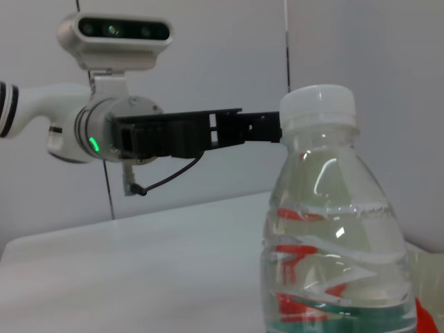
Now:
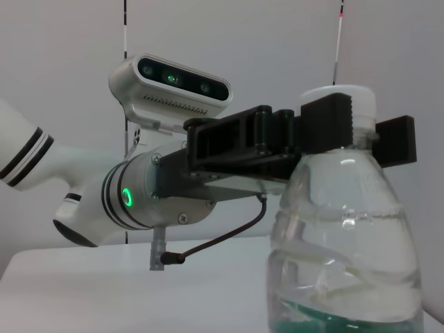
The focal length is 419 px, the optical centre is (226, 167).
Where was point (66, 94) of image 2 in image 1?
[32, 86]
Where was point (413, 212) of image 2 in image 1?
[369, 152]
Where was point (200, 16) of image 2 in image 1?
out of view
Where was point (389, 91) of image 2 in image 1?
[336, 46]
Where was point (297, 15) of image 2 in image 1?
out of view
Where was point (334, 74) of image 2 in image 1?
[285, 38]
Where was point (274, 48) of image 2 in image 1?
[226, 19]
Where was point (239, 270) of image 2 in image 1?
[221, 230]
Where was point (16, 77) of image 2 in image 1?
out of view
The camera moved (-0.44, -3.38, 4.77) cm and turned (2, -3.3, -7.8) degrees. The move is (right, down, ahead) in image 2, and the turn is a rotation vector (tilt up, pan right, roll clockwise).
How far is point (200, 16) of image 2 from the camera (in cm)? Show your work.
Match in image 1: out of view, so can't triangulate
Depth ≈ 75.0 cm
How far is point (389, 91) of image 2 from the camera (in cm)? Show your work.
Match in image 1: (336, 46)
Lens distortion: small
Without the rotation = (336, 46) rotated by (-2, 3.3, 7.8) degrees = (376, 77)
Shift in y = 77 − 91 = -14 px
Pixels from centre = 77 − 167 = -90 px
Depth = (focal length × move down − pixels from centre × move ahead) / shift = (419 × (-3.38) − (-90) × 4.77) / (-14) = (-1416.22 − (-429.3)) / (-14) = -986.92 / (-14) = 70.5 cm
